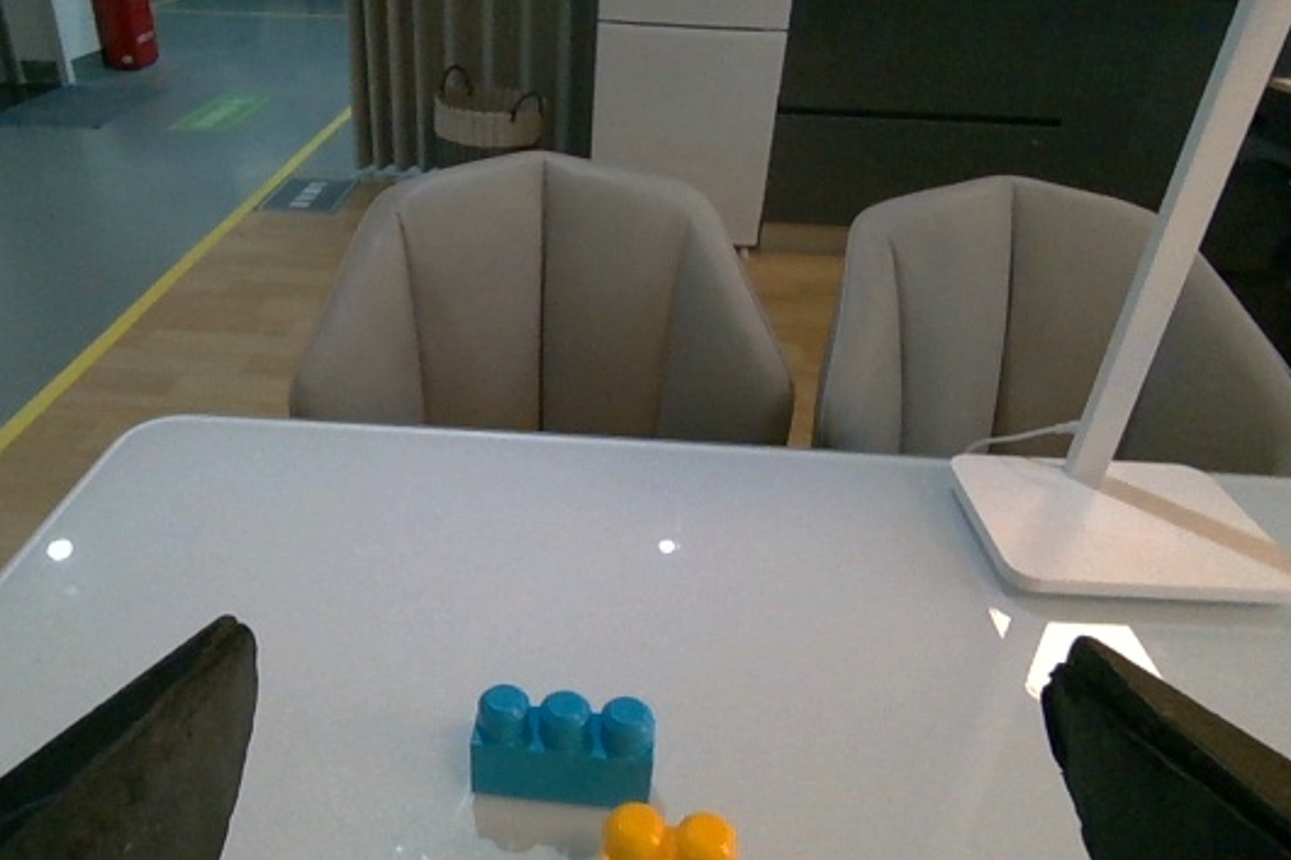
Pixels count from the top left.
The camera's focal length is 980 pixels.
Q: What would the blue plastic brick located at (554, 751) measure tip to tip, in inches? Round it. Number only.
A: 4
Q: I'd like the distance from the camera to the blue plastic brick located at (554, 751). Give it in inches. Round it. Number only.
A: 20
